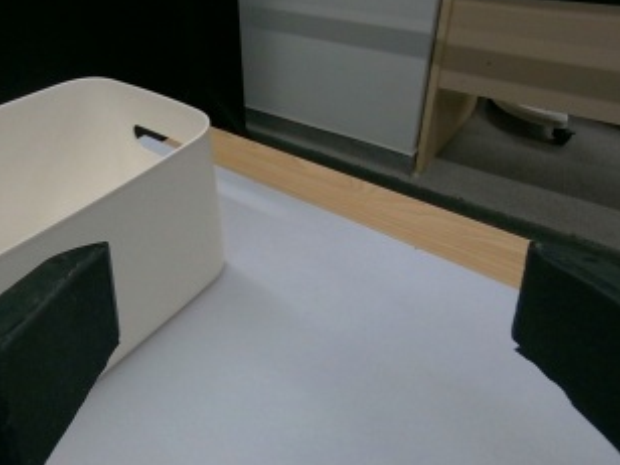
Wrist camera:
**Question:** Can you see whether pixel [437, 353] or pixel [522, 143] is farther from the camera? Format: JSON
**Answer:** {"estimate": "pixel [522, 143]"}

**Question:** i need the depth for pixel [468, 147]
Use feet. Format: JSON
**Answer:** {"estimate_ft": 5.7}

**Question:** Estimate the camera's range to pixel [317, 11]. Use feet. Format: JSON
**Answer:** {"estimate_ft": 4.6}

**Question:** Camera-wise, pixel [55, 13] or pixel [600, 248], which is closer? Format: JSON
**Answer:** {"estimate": "pixel [55, 13]"}

